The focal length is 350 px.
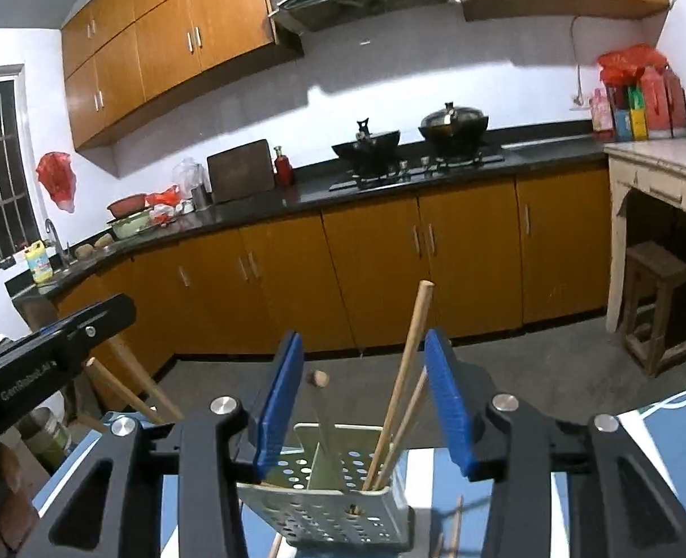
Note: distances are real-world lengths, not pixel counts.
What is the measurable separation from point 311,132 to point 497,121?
0.999 metres

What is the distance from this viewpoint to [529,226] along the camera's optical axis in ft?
3.914

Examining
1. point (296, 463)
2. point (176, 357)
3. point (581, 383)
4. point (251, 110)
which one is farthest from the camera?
point (176, 357)

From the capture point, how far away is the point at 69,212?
5.770 ft

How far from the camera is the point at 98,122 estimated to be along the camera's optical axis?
1.630m

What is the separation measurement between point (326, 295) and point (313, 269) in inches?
5.16

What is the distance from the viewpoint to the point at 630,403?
2.753 feet

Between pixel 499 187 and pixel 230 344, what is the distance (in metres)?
1.500

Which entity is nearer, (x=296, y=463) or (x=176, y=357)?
(x=296, y=463)

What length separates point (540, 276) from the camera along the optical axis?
4.180 feet

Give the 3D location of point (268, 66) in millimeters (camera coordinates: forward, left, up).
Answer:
(1619, 429, 1144)

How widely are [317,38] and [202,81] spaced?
0.659m

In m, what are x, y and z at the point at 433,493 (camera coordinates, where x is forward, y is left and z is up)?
(0.314, -0.091, -0.232)

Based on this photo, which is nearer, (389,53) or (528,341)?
(528,341)

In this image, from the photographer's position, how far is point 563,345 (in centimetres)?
125.0

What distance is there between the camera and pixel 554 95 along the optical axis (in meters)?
1.391

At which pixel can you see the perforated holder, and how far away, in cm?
[333, 497], 20.8 cm

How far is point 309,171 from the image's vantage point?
1847mm
